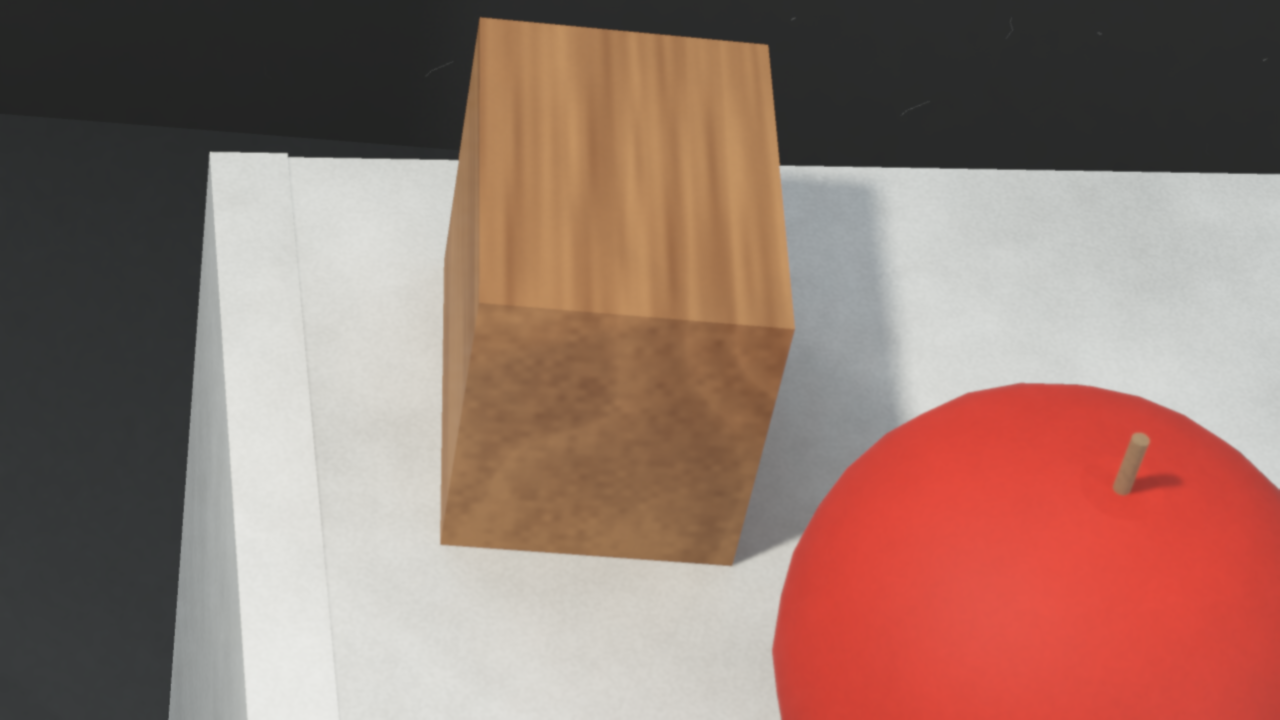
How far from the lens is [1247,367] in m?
0.573

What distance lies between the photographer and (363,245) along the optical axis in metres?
0.560

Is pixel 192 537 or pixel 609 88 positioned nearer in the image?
pixel 609 88

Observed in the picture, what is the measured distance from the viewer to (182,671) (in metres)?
0.642

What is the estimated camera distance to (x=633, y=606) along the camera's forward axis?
51.1 centimetres

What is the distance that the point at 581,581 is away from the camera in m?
0.513

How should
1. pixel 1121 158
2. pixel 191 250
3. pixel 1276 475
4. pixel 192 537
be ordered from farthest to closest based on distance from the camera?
pixel 1121 158
pixel 191 250
pixel 192 537
pixel 1276 475

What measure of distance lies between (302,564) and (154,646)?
0.903 ft

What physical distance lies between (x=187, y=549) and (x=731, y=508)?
15.9cm

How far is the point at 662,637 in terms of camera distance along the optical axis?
50.8 cm

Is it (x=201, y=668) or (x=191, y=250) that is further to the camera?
(x=191, y=250)

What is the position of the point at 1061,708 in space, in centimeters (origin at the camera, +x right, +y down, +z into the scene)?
(5.7, 4.7, 42.5)

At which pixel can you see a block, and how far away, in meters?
(612, 294), 0.480 meters

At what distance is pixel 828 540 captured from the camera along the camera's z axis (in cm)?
45.2

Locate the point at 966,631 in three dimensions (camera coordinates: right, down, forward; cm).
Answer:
(4.5, 3.7, 42.9)

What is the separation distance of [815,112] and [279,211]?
0.369m

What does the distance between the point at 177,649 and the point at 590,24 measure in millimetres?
283

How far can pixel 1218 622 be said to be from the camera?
0.431 metres
